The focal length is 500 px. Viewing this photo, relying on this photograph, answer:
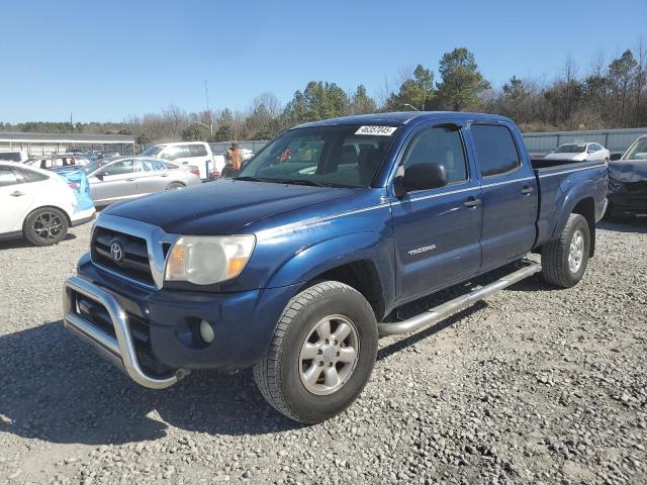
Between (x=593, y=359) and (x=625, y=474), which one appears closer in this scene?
(x=625, y=474)

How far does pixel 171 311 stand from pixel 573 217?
454cm

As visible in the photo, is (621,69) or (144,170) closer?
(144,170)

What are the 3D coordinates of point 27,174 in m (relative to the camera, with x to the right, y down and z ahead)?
(-5.20, -1.20, 8.74)

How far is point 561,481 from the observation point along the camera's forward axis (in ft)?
8.21

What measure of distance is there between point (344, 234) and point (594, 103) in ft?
212

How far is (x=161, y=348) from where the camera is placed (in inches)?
106

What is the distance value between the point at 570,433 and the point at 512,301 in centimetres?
247

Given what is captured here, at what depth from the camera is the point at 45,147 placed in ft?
214

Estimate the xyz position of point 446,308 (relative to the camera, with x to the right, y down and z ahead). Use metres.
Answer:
(0.92, 0.50, 3.72)

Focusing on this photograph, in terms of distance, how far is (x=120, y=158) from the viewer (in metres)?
13.5

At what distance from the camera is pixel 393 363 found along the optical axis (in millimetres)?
3867

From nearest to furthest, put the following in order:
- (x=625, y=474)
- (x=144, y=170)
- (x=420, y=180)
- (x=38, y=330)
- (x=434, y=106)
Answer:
(x=625, y=474) < (x=420, y=180) < (x=38, y=330) < (x=144, y=170) < (x=434, y=106)

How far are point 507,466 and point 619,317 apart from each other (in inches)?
111

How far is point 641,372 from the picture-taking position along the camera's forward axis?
11.9 ft

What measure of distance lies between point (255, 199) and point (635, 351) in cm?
326

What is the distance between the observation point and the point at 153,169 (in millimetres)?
13352

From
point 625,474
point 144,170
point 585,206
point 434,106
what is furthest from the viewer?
point 434,106

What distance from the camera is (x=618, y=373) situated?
3.62 meters

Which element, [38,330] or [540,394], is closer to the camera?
[540,394]

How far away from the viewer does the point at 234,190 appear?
11.7 feet

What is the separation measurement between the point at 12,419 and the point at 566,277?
521 centimetres

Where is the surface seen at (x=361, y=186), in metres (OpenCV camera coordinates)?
(0.26, -0.38, 3.38)
